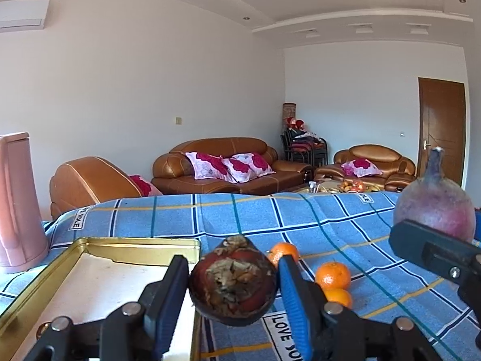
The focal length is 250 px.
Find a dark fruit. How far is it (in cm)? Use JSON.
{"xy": [231, 284], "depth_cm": 10.3}
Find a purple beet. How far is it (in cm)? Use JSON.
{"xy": [434, 201], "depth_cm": 8.8}
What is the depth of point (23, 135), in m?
0.29
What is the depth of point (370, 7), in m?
2.31
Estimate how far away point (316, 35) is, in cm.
351.6
